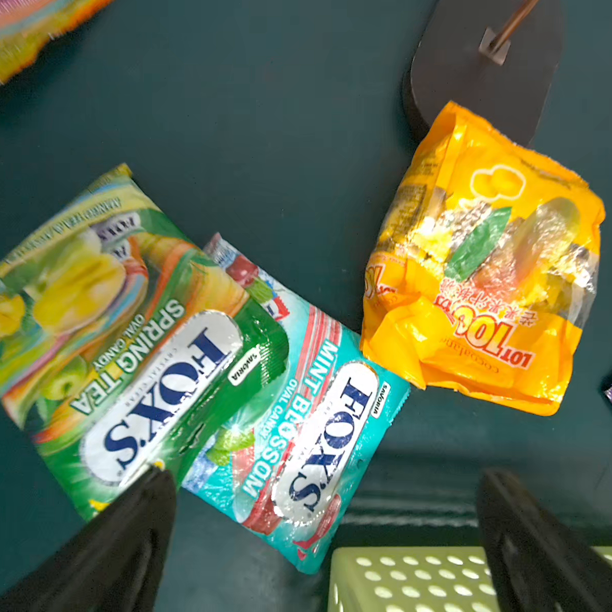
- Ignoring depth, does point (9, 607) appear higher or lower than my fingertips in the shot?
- Lower
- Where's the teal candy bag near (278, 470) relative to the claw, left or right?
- Left
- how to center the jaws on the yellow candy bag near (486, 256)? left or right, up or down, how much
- Right 0.103 m, up 0.010 m
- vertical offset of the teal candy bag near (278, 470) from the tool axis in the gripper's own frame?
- Down 0.090 m
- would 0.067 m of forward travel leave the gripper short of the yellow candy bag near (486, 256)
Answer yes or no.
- Yes
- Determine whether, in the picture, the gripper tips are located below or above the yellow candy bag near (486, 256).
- Below
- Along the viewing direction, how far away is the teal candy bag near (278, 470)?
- ~0.204 m
